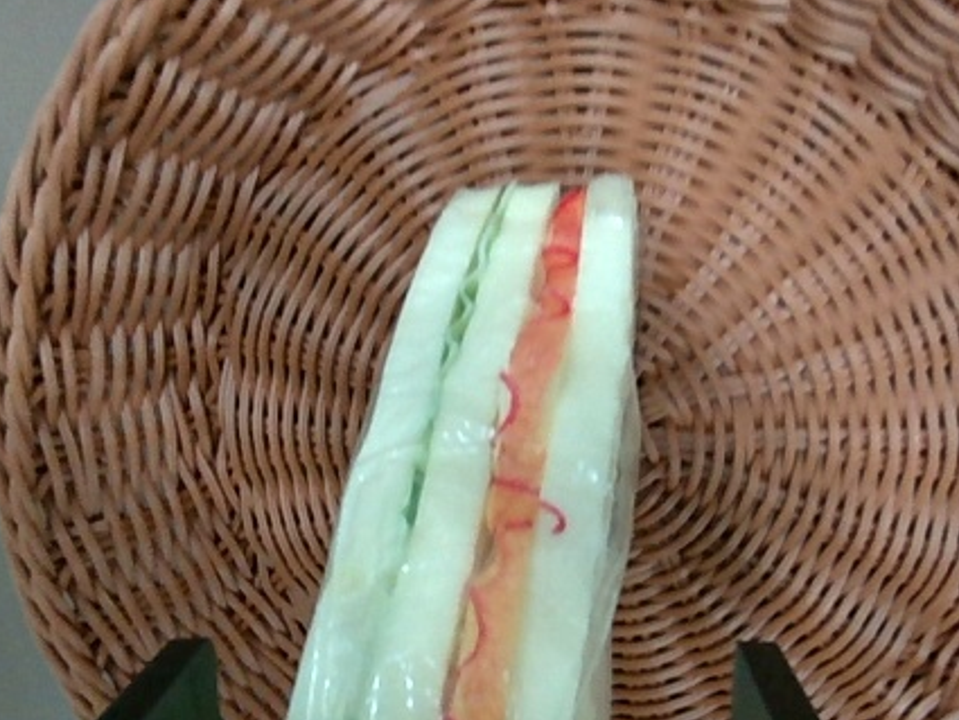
how far sideways is the basket located at 903,226 from the tool tip
=> right 100 mm
Given the gripper's current pointing direction, how far ahead of the fingertips is the basket located at 903,226?
=> 64 mm
Up or down, going by the wrist camera, to point the end effector at the sandwich located at 486,567?
=> up
Up or down in the image to point at the basket located at 903,226?
=> up
